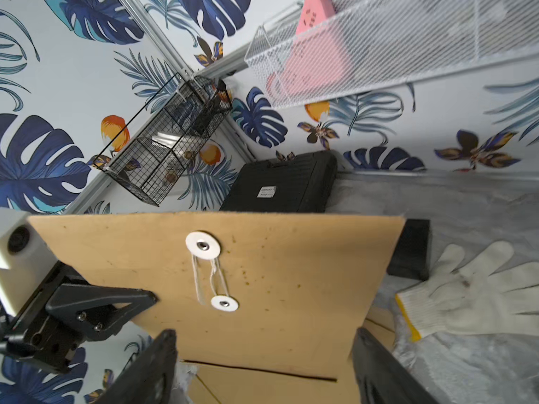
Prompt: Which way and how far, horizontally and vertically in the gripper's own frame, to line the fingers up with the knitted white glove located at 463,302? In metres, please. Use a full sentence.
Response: To line the gripper up with the knitted white glove located at 463,302 in its own frame, it should move 0.322 metres right and 0.216 metres down.

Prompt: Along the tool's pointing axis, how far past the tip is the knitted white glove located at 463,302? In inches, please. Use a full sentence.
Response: In the gripper's forward direction, the gap from the tips to the knitted white glove located at 463,302 measures 8.8 inches.

